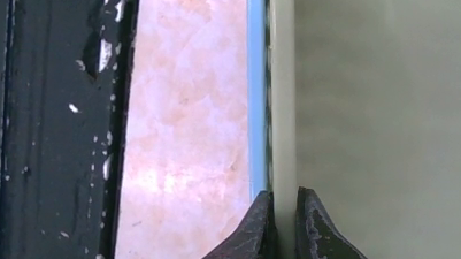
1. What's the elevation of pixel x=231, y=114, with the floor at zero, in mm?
0 mm.
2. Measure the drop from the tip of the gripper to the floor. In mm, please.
141 mm.
